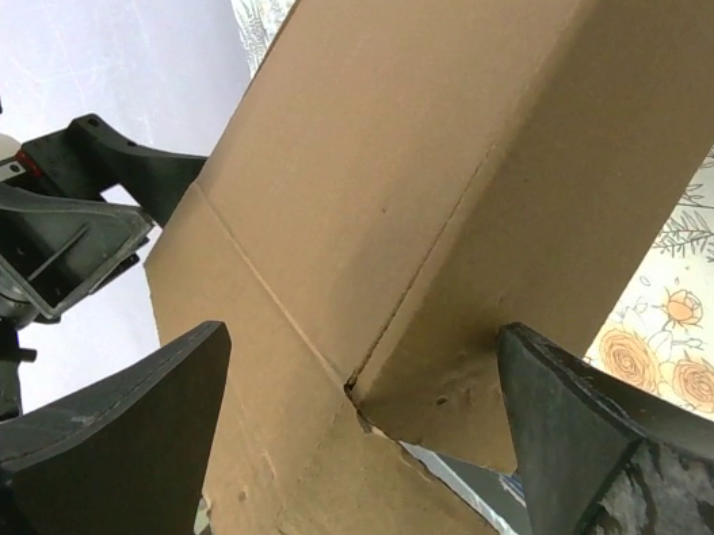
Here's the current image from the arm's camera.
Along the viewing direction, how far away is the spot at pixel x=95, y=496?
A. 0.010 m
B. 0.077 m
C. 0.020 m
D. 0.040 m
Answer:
B
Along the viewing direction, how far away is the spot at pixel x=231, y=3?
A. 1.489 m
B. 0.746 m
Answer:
B
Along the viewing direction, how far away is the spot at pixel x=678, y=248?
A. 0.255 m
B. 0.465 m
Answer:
A
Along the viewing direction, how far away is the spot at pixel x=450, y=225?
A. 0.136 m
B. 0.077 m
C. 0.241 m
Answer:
A
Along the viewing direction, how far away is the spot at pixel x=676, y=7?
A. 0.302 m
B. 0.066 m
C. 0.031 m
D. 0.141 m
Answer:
D
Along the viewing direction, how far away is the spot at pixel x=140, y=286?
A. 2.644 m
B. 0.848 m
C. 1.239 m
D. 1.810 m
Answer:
B
